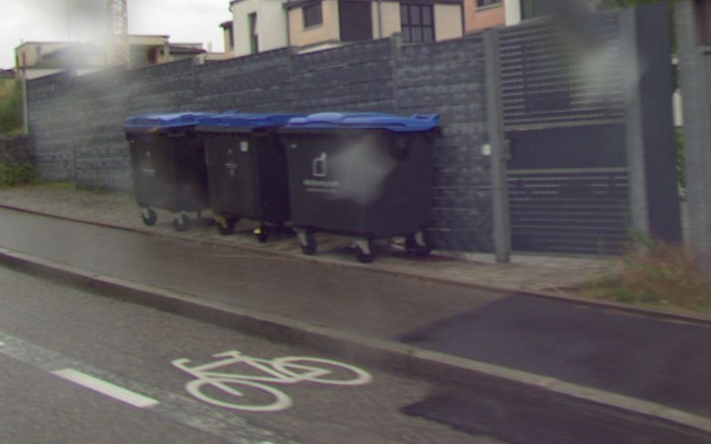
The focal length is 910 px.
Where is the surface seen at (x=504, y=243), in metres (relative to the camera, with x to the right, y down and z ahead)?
(1.38, 0.19, 8.33)

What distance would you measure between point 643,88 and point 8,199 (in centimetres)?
1351

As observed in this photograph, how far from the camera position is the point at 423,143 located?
27.7 ft

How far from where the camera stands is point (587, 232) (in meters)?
7.67

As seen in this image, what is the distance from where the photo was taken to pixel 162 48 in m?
75.7

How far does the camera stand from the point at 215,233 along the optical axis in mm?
10171

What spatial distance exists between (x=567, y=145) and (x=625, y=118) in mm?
629

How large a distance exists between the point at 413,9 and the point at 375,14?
2213 mm

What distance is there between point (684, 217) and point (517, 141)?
1745mm

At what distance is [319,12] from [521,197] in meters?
35.2

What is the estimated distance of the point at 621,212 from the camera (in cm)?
738

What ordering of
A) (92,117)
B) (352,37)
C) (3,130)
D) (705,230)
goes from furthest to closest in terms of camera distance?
(352,37) → (3,130) → (92,117) → (705,230)

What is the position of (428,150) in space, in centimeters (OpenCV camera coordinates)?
(70, -65, 849)

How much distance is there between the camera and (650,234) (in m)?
7.16

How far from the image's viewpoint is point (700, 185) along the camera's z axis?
6.87 m

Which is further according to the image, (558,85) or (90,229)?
(90,229)

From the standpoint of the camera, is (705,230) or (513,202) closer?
(705,230)

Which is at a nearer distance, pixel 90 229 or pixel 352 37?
pixel 90 229

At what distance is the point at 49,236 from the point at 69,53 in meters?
69.3

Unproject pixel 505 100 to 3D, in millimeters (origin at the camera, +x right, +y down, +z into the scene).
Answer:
(1388, -1093, 8245)

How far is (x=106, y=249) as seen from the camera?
1072 centimetres

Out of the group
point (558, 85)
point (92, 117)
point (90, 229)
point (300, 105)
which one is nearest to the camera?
point (558, 85)

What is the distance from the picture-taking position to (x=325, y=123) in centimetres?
828
